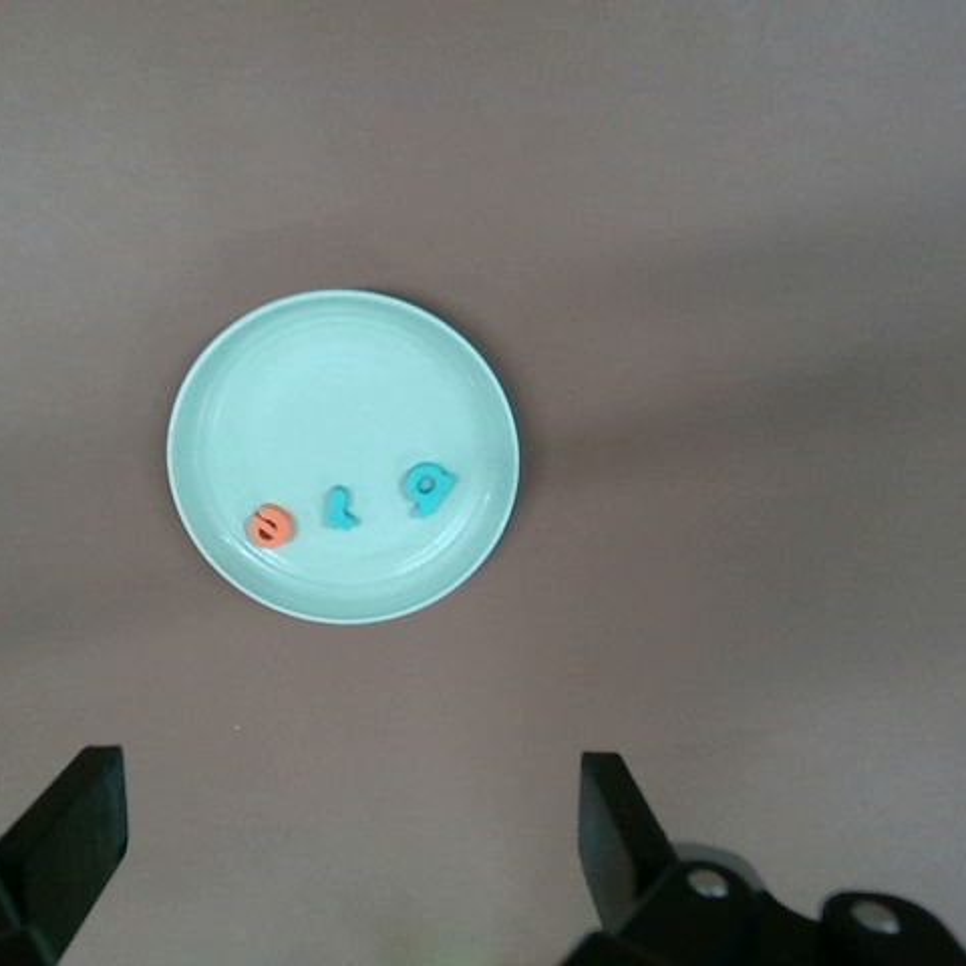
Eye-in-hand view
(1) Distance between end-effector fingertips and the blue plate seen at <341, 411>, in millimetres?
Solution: 308 millimeters
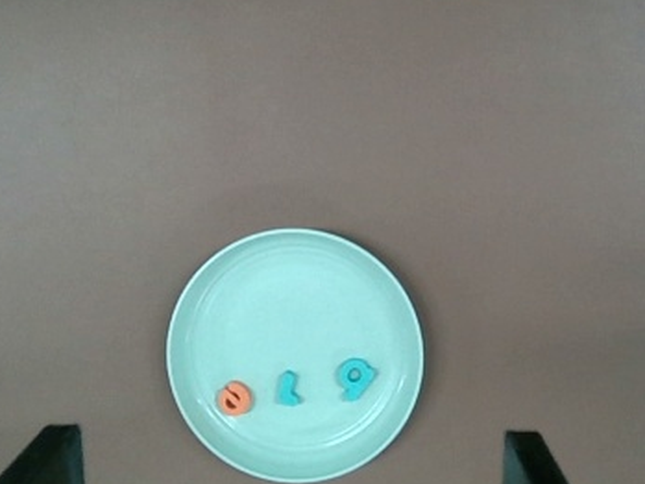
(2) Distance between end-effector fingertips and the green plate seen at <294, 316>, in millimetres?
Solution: 410 millimeters
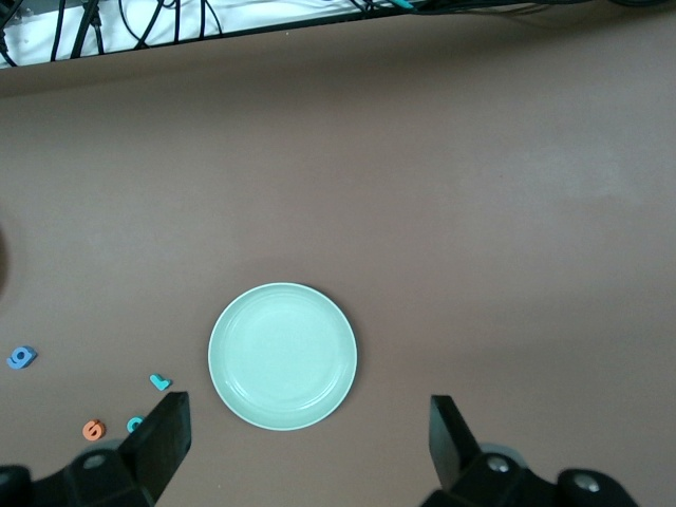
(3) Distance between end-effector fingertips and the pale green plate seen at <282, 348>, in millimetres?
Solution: 413 millimeters
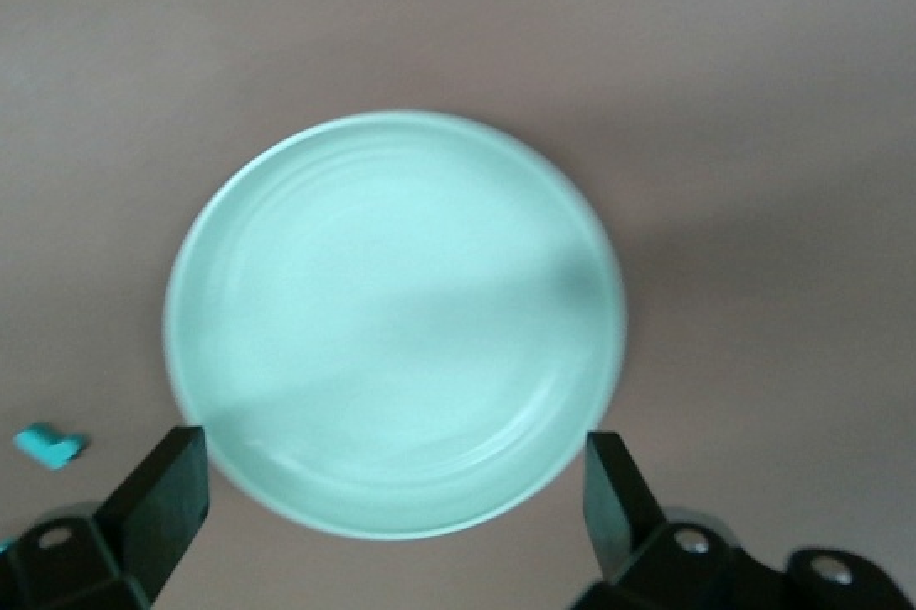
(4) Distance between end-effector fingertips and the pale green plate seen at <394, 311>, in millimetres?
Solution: 143 millimeters
